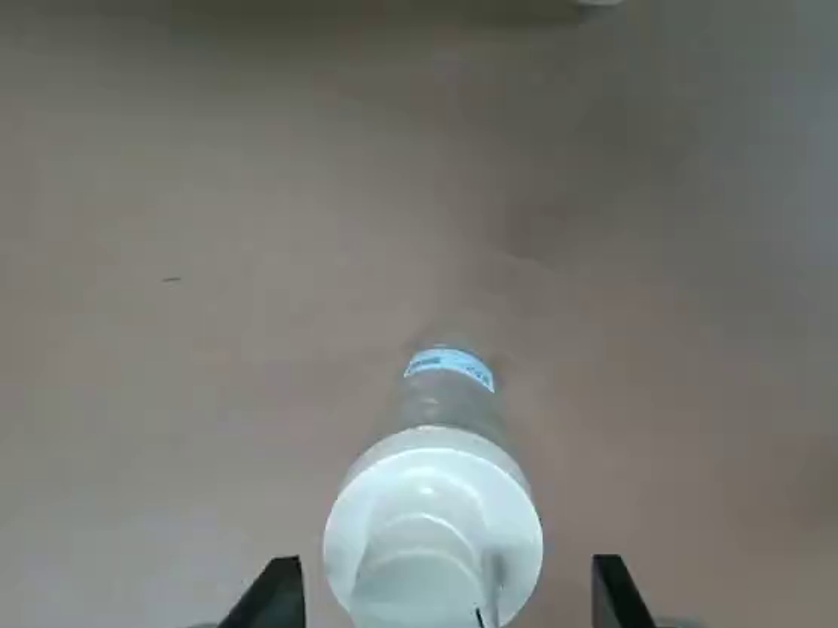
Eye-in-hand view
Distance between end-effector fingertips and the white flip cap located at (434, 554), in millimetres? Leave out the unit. 39
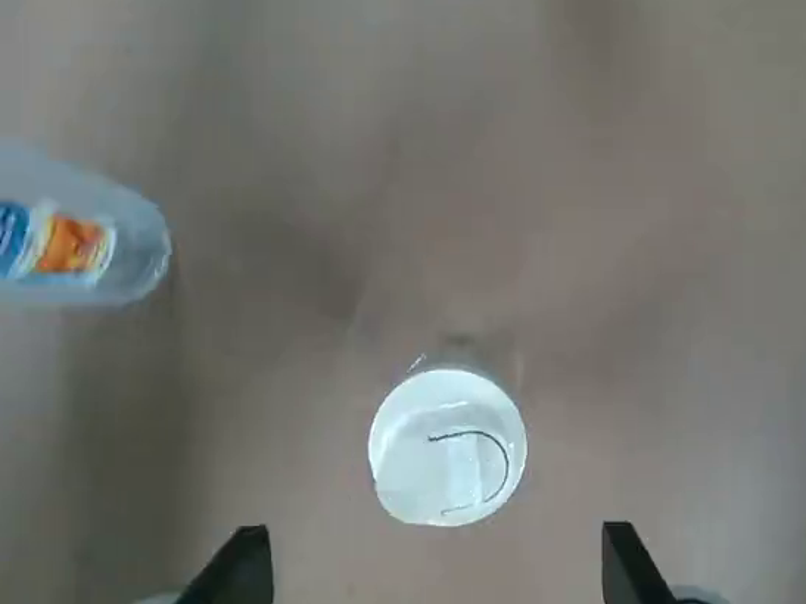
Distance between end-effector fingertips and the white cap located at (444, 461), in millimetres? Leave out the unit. 28
